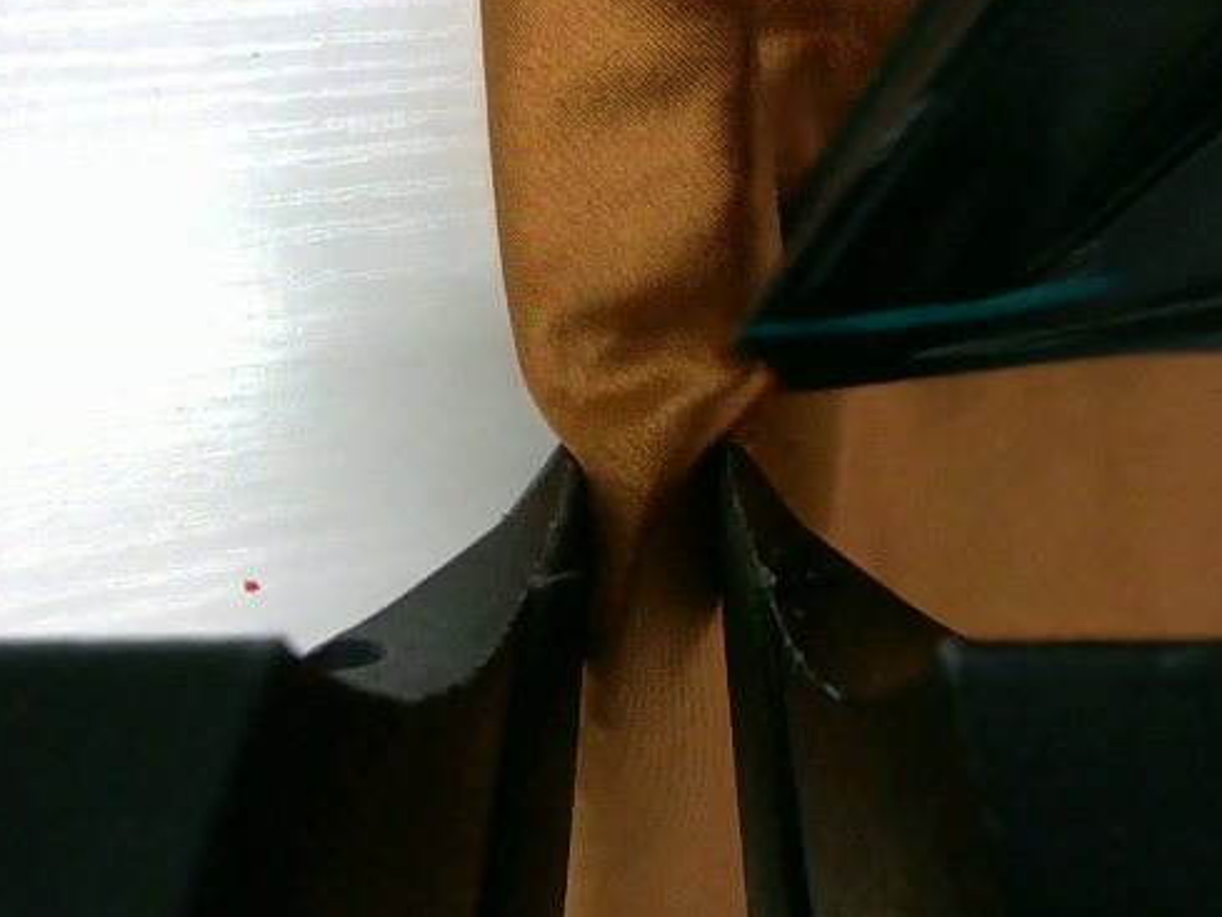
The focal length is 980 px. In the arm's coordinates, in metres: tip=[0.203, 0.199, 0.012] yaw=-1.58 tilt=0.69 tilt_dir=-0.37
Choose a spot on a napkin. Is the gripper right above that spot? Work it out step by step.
Napkin: at (620, 81)
Going straight down, the gripper lands at: (649, 465)
Gap right in the picture ~ -0.007 m
Gap up in the picture ~ 0.057 m
Picture right, in the arm's axes = (cos(yaw), sin(yaw)) = (cos(-1.58), sin(-1.58)) = (-0.009, -1.000)
Picture up, in the arm's axes = (-sin(yaw), cos(yaw)) = (1.000, -0.009)
Move = gap right * picture right + gap up * picture up = -0.007 * (-0.009, -1.000) + 0.057 * (1.000, -0.009) = (0.057, 0.006) m
New position = tip + move = (0.203, 0.199) + (0.057, 0.006) = (0.260, 0.205) m
Length of the move = sqrt(0.057**2 + 0.006**2) = 0.057 m
Lined up (within 0.02 m)? 0.057 >= 0.02, so no
